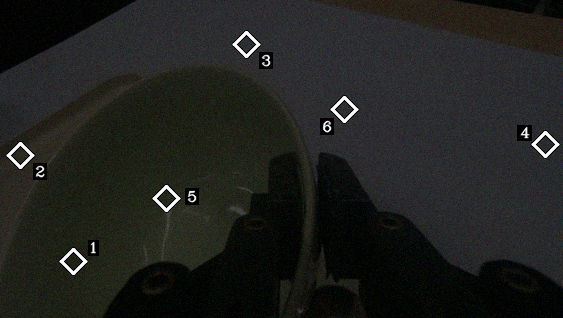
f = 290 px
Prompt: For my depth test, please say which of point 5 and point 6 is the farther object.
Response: point 6

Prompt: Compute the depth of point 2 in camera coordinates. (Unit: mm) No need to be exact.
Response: 260

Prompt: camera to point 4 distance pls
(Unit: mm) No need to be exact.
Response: 189

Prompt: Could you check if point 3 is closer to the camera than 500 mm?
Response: yes

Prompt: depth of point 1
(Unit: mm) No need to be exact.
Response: 143

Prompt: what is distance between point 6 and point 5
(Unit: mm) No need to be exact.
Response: 150

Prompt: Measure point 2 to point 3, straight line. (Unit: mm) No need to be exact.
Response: 239

